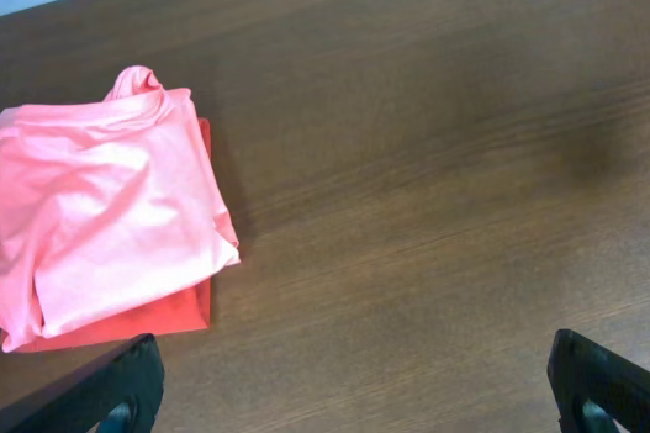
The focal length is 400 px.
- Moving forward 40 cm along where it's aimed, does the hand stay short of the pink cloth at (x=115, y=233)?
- No.
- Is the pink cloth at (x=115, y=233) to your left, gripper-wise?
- Yes.
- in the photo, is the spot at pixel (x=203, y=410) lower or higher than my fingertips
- Lower.
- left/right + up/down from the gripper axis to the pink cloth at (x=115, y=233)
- Left: 19.4 cm, down: 8.3 cm.
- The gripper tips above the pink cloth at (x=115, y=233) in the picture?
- No.
